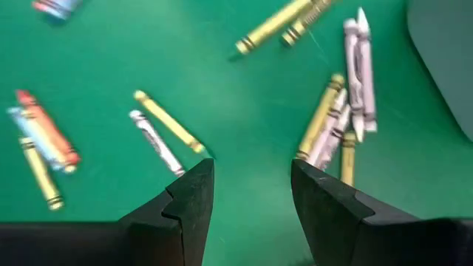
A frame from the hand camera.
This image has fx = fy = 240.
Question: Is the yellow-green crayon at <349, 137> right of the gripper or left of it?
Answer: right

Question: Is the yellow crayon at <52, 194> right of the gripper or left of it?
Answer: left

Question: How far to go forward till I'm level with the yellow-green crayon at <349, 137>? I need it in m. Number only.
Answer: 0.077

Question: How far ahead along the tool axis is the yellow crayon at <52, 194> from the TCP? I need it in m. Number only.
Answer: 0.103

